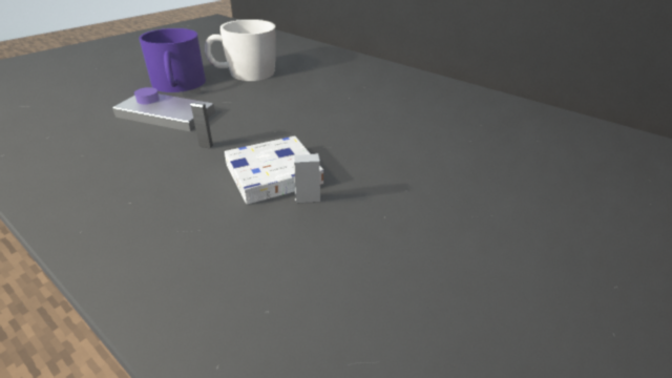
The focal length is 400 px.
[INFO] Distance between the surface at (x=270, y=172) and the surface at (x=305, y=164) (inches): 2.3
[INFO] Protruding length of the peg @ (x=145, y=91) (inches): 0.5
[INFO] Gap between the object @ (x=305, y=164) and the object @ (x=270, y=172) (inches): 0.3
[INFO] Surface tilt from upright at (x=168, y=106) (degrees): 90
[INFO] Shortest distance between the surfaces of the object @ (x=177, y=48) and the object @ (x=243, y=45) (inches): 0.3
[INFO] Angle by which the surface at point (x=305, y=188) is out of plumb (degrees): 0
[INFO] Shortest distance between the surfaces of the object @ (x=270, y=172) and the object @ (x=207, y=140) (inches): 2.0
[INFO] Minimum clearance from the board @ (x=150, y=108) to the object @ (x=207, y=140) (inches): 1.7
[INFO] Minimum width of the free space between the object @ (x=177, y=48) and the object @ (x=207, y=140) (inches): 6.2
